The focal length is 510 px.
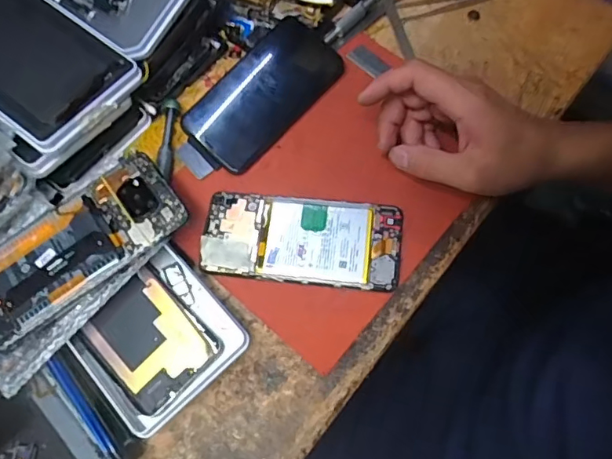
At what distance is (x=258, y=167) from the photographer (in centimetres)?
42.6

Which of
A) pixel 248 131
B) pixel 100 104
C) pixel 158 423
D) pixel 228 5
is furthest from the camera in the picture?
pixel 228 5

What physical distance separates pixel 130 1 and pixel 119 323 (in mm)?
258

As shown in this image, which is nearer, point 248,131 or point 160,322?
point 160,322

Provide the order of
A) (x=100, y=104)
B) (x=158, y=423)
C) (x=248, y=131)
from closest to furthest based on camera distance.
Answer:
(x=158, y=423) → (x=100, y=104) → (x=248, y=131)

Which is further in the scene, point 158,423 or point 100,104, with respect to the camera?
point 100,104

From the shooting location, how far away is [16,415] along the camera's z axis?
344 mm

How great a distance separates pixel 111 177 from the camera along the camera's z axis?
0.39 meters

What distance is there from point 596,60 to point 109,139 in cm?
42.2

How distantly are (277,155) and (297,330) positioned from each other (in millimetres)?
148

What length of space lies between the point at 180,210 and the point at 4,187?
0.13 m

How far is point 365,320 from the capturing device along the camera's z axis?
0.38 m

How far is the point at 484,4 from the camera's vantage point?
1.525 ft

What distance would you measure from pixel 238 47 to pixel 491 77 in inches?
8.97

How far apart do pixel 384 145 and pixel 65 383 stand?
0.29 meters

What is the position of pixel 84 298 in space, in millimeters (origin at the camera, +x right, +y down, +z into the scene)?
(-157, 49, 357)

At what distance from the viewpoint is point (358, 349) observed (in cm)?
37.4

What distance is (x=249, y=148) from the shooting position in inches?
16.82

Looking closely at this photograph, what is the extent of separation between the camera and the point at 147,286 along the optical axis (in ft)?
1.25

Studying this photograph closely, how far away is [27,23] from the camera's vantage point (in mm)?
407

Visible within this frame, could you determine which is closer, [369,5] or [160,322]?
[160,322]

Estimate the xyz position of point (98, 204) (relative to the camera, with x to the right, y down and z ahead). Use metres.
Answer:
(-0.155, -0.019, 0.378)

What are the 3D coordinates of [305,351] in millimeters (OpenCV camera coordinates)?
(0, 91, 376)
